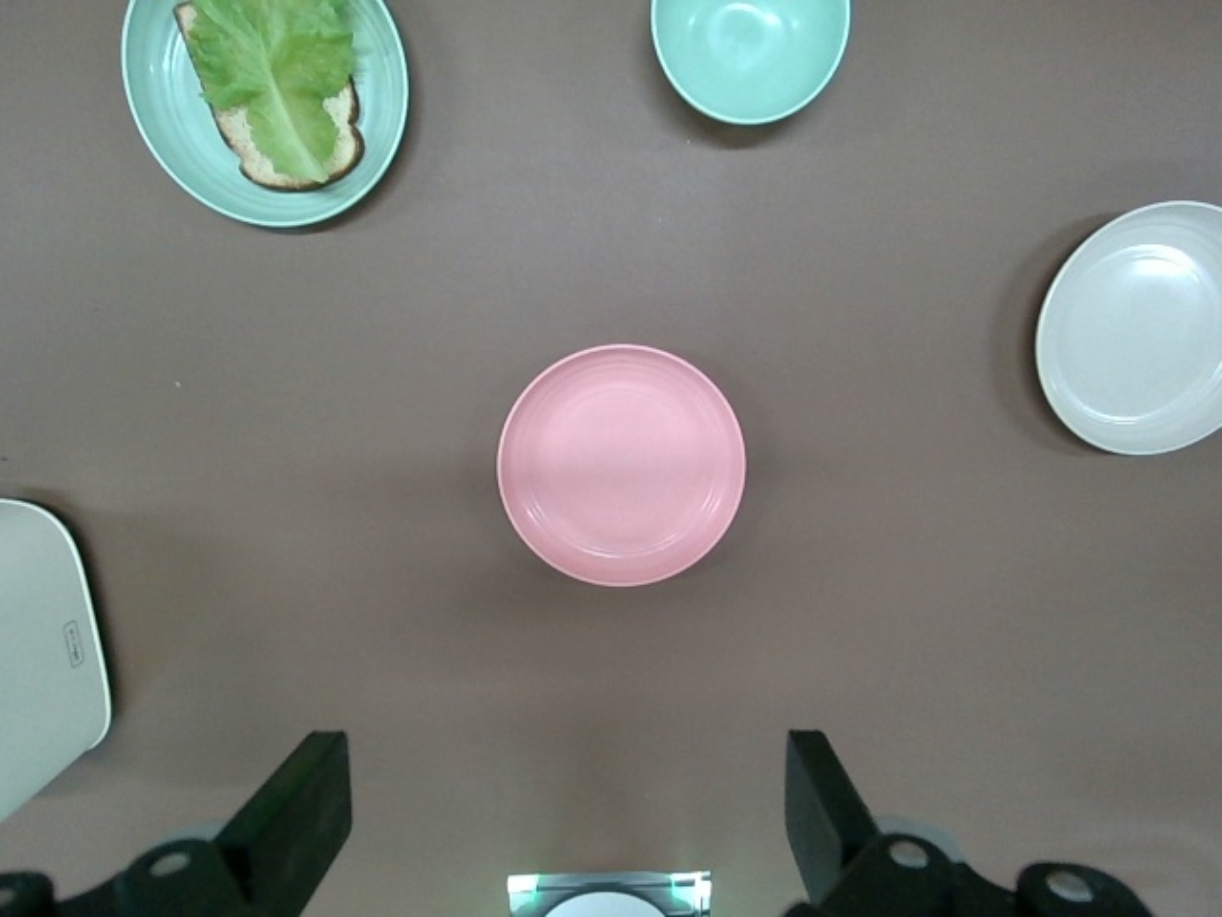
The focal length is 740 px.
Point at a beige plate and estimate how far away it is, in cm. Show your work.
Pixel: (1138, 331)
Edges: (1128, 213), (1128, 453)
Apparent span = 453 - 213 = 240 px
Physical span ≈ 18.9 cm
Distance from the camera = focal length × physical span / apparent span = 740 × 18.9 / 240 = 58.3 cm
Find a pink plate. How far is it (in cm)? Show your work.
Pixel: (621, 467)
Edges: (497, 465), (745, 465)
Apparent span = 745 - 497 = 248 px
Physical span ≈ 19.8 cm
Distance from the camera = focal length × physical span / apparent span = 740 × 19.8 / 248 = 59.1 cm
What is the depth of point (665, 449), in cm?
60.9
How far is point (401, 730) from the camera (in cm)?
66.4
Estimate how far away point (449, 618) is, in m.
0.641
